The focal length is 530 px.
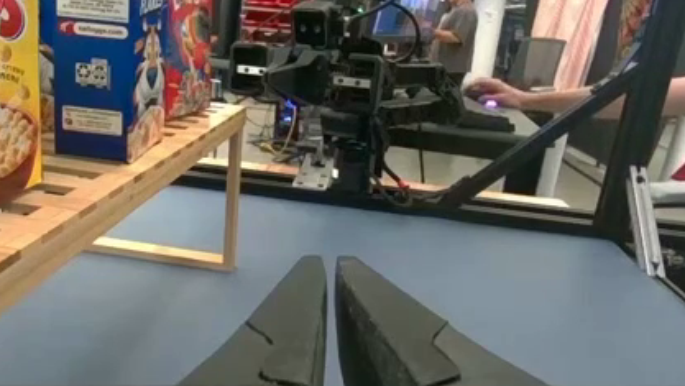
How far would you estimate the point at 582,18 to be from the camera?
494.7 cm

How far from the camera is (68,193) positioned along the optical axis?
222 millimetres

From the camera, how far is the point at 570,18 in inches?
197.63

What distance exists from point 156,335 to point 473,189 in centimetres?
49.5

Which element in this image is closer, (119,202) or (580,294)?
(119,202)

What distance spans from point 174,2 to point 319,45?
1.002 feet

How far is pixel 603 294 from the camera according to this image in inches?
23.37

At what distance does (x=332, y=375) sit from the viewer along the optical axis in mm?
394

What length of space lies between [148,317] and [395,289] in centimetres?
39.0

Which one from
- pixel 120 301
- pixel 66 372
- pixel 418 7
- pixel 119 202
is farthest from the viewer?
pixel 418 7

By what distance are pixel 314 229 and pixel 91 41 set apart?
0.443 metres

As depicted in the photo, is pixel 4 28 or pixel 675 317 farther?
pixel 675 317

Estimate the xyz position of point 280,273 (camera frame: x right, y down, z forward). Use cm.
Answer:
(-6.5, 8.2, 54.2)

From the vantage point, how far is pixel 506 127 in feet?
3.723

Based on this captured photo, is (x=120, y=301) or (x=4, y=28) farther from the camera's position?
(x=120, y=301)

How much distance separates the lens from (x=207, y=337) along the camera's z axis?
1.366 ft

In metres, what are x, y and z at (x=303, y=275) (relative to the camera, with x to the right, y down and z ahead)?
(-0.007, 0.015, 0.095)

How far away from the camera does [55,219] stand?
0.636ft

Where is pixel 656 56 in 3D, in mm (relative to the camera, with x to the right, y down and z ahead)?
(383, -168, 697)

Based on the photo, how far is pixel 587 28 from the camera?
489.5cm

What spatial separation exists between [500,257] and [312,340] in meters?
0.620

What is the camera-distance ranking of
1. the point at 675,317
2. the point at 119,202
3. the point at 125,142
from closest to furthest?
the point at 119,202 < the point at 125,142 < the point at 675,317

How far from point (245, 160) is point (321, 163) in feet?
0.425
